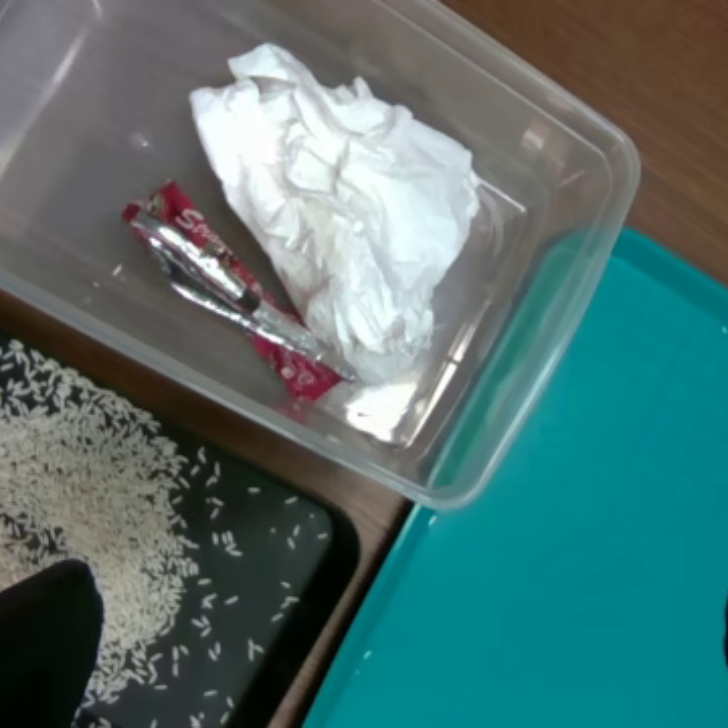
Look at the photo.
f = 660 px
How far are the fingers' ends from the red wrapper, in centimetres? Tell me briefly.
About 25.3 centimetres.
